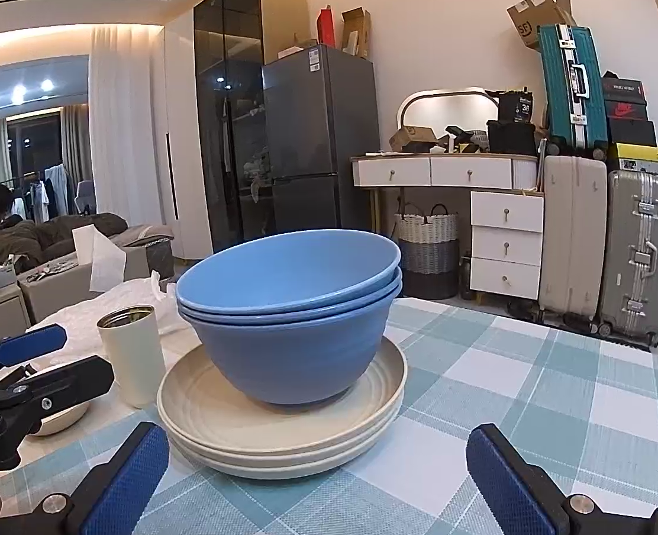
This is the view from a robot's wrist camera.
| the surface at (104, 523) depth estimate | 0.06 m |
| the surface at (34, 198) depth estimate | 3.65 m |
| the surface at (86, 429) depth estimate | 0.29 m |
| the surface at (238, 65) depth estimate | 2.59 m |
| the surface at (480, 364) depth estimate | 0.38 m |
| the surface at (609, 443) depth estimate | 0.22 m |
